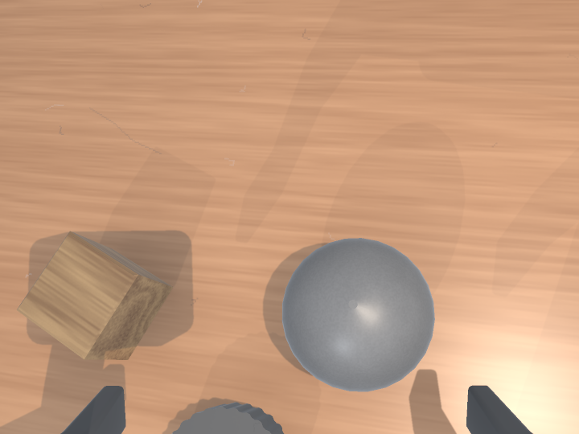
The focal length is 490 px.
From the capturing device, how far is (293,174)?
230mm

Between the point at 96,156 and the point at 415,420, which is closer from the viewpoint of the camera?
the point at 415,420

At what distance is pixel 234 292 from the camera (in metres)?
0.219

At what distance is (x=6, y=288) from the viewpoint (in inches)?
9.39

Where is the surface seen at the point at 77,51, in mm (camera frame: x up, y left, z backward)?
(91, 117, -272)

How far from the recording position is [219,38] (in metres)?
0.258

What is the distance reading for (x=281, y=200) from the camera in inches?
8.94

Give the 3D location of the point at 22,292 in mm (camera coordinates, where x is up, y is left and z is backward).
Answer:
(-36, 128, -236)

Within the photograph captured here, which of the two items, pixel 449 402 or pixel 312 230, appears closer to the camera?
pixel 449 402

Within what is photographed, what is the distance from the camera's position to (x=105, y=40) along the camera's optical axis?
0.271 m

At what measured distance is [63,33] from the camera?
277 mm

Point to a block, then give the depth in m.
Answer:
(94, 300), 0.189 m

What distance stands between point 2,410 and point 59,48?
0.188 m

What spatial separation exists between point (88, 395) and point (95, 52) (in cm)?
17.7

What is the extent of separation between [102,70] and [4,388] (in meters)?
0.165

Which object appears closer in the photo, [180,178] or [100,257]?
[100,257]

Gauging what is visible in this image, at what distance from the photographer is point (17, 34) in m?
0.283

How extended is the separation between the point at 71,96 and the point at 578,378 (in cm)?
27.0

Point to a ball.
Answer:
(358, 314)
